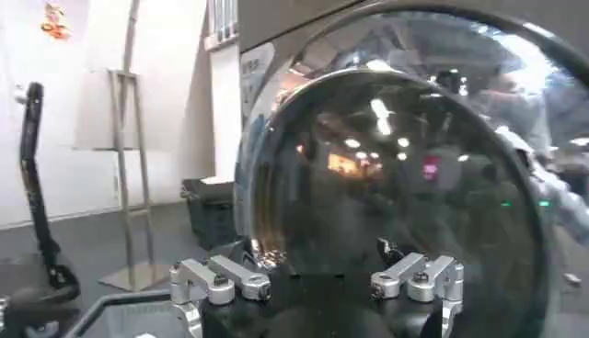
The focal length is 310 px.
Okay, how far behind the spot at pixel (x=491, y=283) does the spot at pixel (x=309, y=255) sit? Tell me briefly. Roughly 21 centimeters farther from the camera.
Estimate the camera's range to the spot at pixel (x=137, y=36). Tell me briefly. Around 144 centimeters.
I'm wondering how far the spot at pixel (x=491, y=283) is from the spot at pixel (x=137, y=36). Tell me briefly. roughly 167 centimeters
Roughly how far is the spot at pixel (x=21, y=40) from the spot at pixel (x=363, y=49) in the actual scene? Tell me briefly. About 332 centimeters, straight-line.
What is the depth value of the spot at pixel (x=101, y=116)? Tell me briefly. Looks like 137 centimeters.
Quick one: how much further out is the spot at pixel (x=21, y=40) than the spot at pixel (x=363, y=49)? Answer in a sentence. I'd say 212 centimeters.
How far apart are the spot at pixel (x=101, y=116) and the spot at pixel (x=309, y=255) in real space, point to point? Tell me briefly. Somewhere around 129 centimeters.
